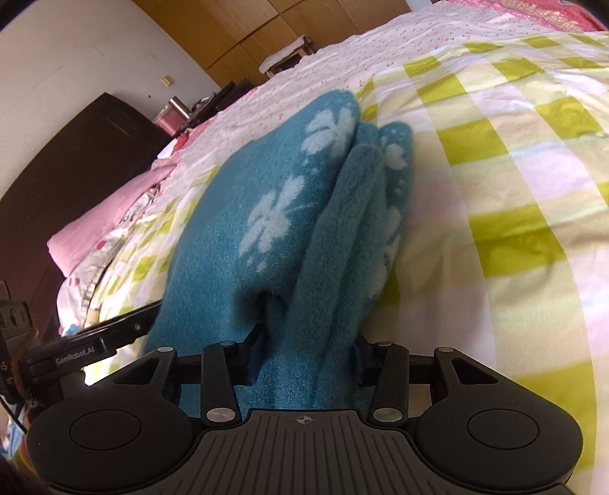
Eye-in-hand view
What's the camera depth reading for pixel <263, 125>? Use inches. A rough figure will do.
about 22 in
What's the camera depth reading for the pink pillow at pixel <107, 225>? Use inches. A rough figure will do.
about 34 in
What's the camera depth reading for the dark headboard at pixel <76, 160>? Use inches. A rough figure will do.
about 38 in
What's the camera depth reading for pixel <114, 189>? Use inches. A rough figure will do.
about 44 in
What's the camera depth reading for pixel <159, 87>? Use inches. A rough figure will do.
about 60 in
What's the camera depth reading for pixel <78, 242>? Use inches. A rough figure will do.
about 33 in
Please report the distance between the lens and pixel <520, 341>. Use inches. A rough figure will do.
about 4 in
